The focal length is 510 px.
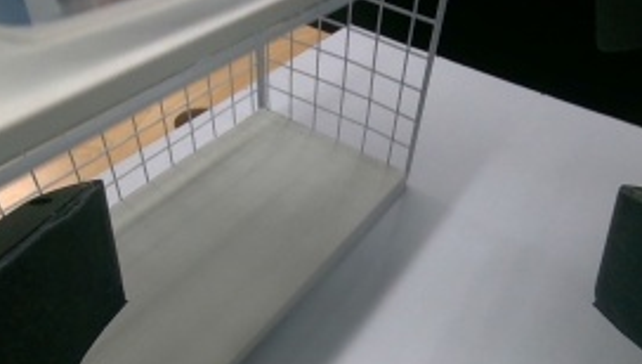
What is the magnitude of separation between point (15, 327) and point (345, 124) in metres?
0.43

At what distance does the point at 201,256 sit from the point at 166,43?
0.20 meters

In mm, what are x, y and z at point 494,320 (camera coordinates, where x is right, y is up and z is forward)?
(114, -91, 330)

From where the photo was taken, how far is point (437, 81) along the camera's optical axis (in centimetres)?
56.6

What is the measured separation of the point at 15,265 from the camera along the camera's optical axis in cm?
6.6

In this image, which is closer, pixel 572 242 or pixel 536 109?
pixel 572 242

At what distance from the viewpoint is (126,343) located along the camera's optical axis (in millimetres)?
287

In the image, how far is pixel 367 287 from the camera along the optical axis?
1.135ft

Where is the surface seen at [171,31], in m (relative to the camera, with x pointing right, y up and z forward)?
(-0.048, 0.048, 0.168)

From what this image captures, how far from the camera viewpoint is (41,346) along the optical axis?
7.0 centimetres

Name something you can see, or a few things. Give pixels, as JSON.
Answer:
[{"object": "white wire rack", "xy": [343, 62]}]

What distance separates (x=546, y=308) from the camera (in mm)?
340

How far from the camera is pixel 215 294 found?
317 mm

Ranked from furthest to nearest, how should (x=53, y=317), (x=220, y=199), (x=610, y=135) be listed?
(x=610, y=135), (x=220, y=199), (x=53, y=317)

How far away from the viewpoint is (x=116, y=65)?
0.15m

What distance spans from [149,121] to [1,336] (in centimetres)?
43.1

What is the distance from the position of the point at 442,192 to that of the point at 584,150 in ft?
0.53

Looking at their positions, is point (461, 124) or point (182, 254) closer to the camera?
point (182, 254)
